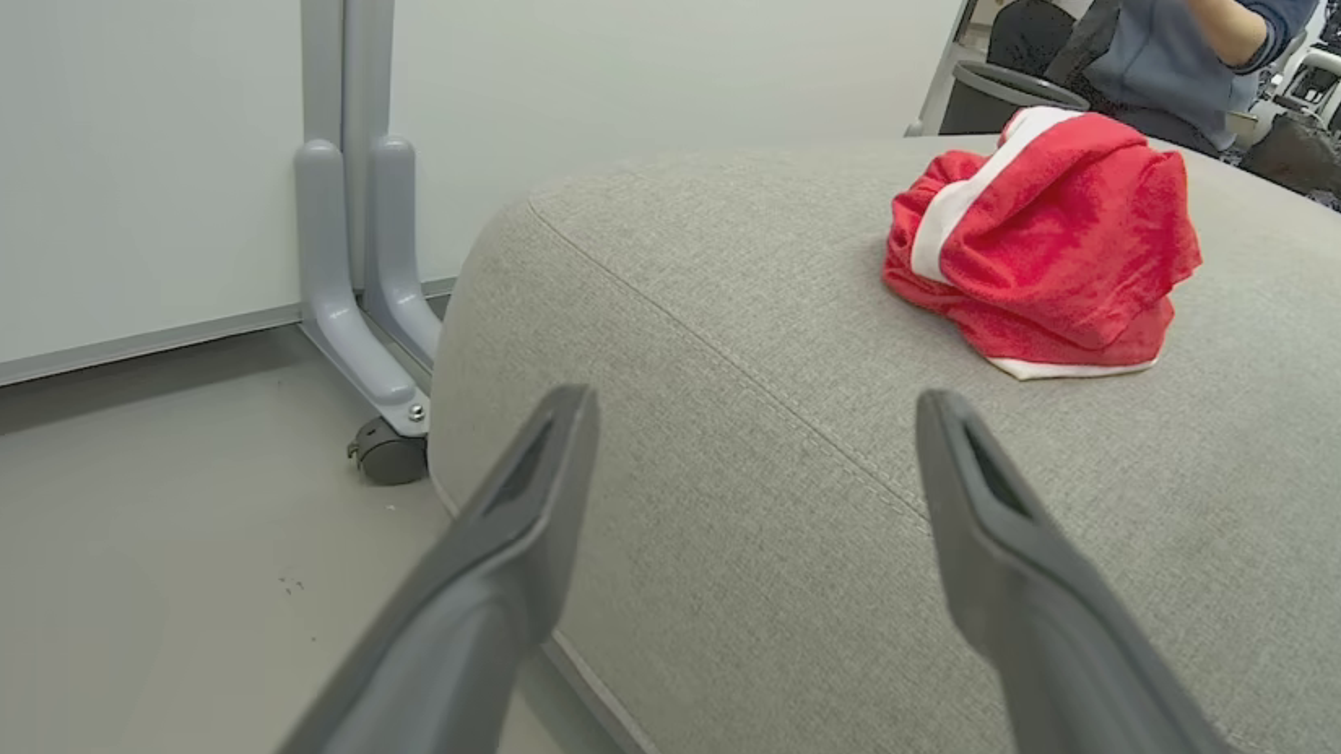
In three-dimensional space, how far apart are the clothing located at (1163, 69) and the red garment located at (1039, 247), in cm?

Just about 153.3 cm.

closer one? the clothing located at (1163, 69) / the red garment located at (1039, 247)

Closer: the red garment

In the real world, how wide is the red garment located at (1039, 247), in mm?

I'd say 132 mm.

